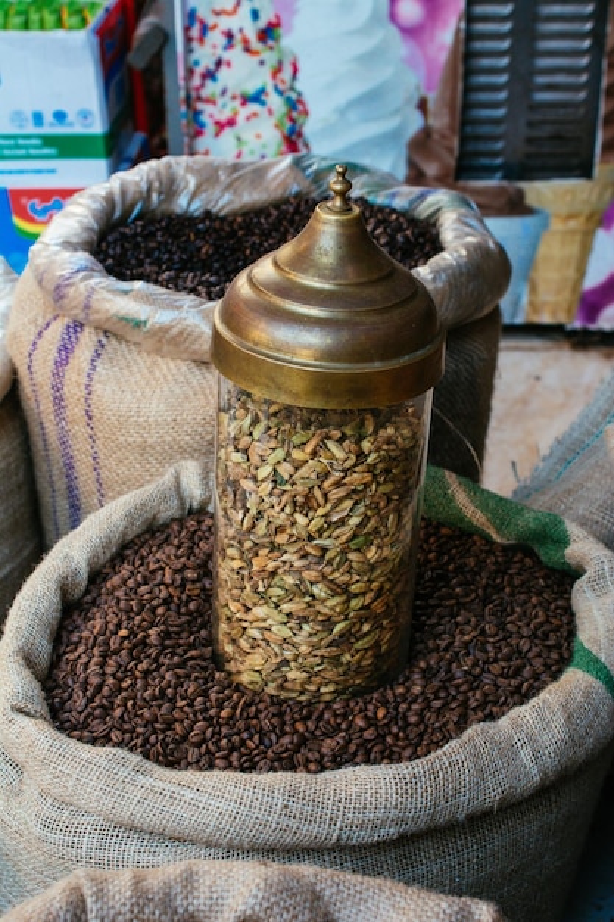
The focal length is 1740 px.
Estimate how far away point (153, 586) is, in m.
1.429
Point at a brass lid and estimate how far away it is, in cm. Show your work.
Position in the image: (329, 320)
Edge pixels: (217, 308), (440, 329)
Size in pixels = sqrt((440 - 217)^2 + (329 - 308)^2) = 224 px
True size: about 15.6 cm
Depth = focal length * true size / size in pixels = 1740 * 15.6 / 224 = 121.2 cm
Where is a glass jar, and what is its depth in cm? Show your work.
Position in the image: (318, 464)
Edge pixels: (305, 698), (340, 168)
Size in pixels = sqrt((340 - 305)^2 + (698 - 168)^2) = 531 px
True size: about 38.2 cm
Depth = focal length * true size / size in pixels = 1740 * 38.2 / 531 = 125.2 cm
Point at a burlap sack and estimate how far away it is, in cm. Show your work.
Position in the image: (162, 336)
Edge pixels: (16, 367), (507, 261)
Size in pixels = sqrt((507 - 16)^2 + (367 - 261)^2) = 502 px
True size: about 48.0 cm
Depth = focal length * true size / size in pixels = 1740 * 48.0 / 502 = 166.4 cm
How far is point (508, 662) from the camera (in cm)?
136.4
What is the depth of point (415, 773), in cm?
123.9
